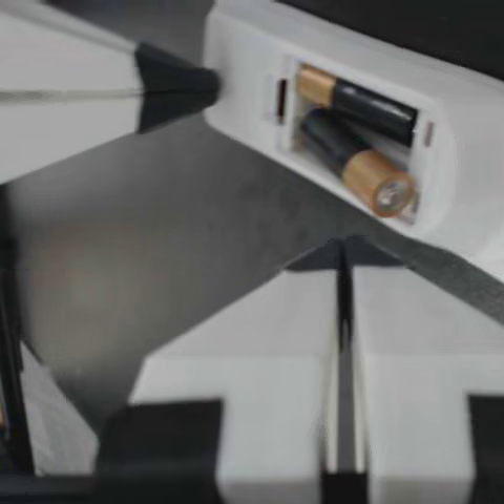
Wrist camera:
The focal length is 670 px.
Looking through the camera, the black-and-copper cylindrical battery @ [385, 188] is about eighteen centimetres away.
